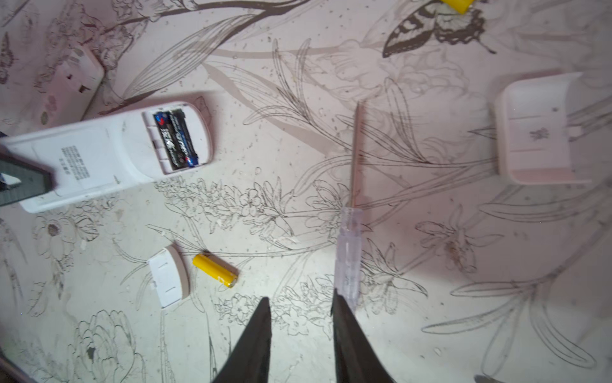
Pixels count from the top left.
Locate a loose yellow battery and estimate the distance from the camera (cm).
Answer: x=215, y=270, 18.5 centimetres
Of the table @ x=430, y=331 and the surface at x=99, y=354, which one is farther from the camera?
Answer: The surface at x=99, y=354.
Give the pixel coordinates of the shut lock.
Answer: Shut lock not visible.
